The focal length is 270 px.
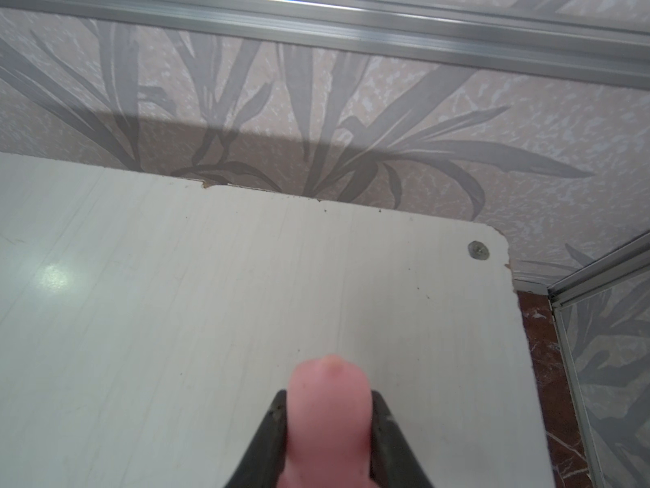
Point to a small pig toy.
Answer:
(326, 431)

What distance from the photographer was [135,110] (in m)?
0.377

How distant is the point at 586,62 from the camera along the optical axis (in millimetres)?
223

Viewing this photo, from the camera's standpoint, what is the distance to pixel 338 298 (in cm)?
14.9

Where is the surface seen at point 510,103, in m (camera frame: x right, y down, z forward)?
(0.197, -0.139, 0.292)

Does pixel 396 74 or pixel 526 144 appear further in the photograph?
pixel 526 144

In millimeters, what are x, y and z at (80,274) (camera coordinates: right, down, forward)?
(-134, 16, 150)

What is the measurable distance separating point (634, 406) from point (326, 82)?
2.016 feet

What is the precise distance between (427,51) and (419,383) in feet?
0.792

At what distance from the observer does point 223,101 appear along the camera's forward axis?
34.6 centimetres

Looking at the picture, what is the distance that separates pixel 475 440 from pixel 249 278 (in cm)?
12.9

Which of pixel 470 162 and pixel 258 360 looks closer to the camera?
pixel 258 360

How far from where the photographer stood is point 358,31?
233 mm

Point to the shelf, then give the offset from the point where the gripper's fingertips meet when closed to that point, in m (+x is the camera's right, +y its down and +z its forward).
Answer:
[155,316], offset (-0.086, -0.016, 0.047)

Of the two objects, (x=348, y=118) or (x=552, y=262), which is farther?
(x=552, y=262)

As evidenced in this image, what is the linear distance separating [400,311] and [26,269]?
20.6cm

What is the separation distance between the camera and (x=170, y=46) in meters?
0.300

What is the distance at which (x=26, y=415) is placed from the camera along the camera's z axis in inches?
4.68

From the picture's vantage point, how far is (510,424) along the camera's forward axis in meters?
0.123
